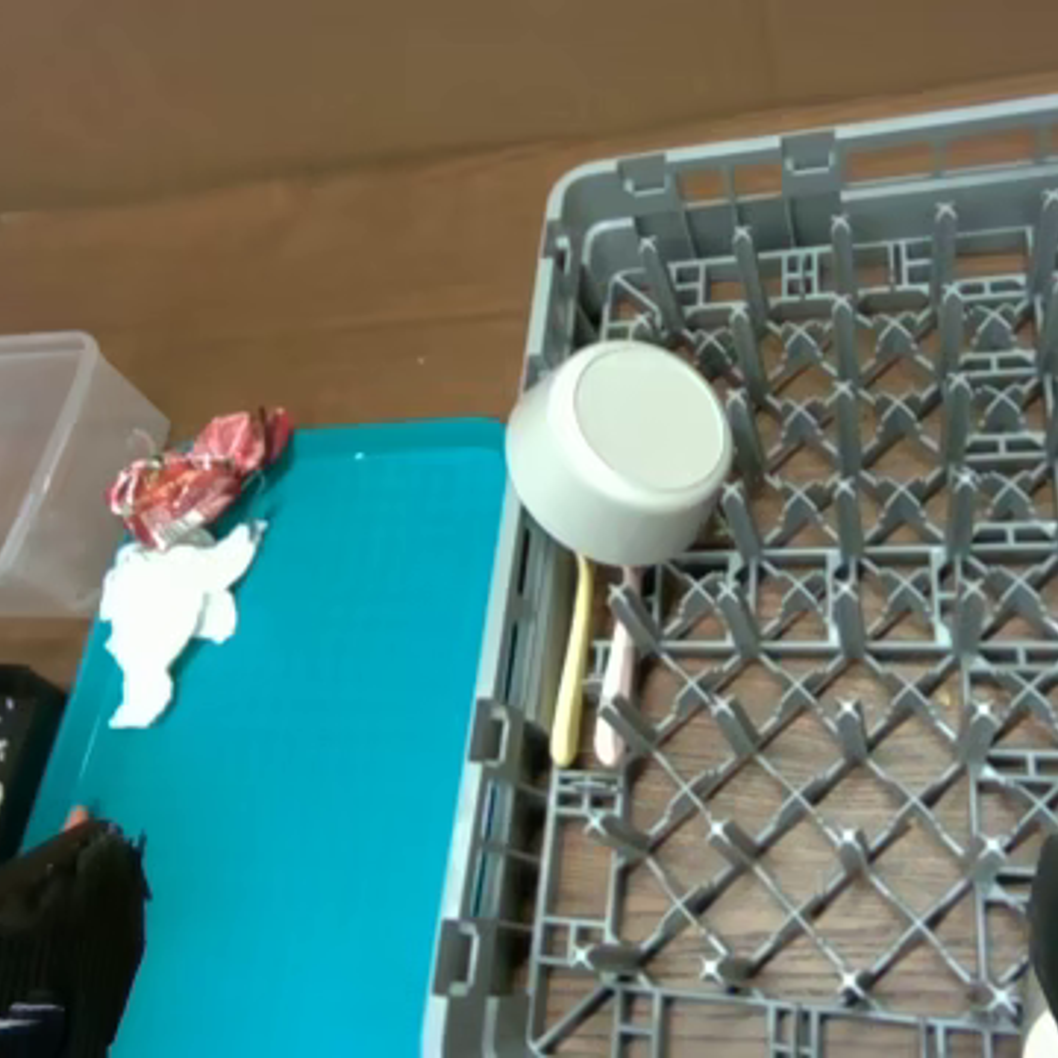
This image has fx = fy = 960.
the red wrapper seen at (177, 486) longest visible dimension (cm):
12.0
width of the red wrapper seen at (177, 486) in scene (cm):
4.9
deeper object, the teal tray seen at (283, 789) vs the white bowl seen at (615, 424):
teal tray
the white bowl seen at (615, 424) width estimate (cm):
10.6
